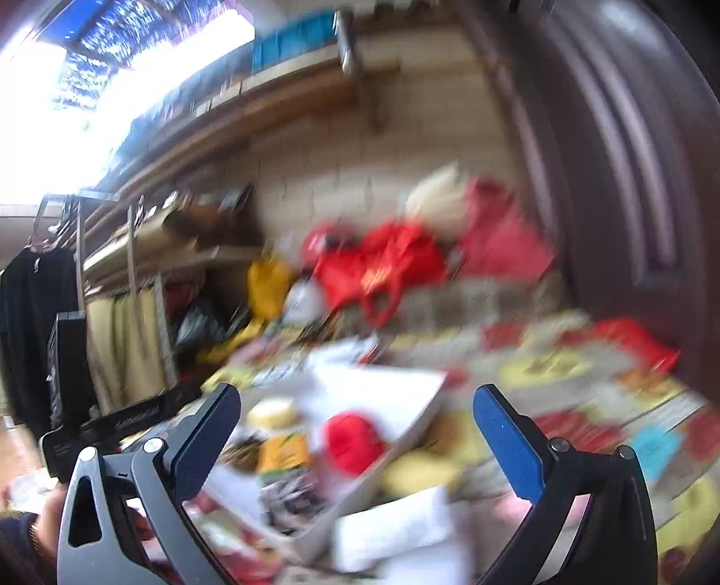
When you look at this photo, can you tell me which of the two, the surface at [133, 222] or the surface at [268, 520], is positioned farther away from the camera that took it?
the surface at [133, 222]
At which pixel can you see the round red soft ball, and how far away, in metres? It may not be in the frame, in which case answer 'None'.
[353, 444], 0.213 m
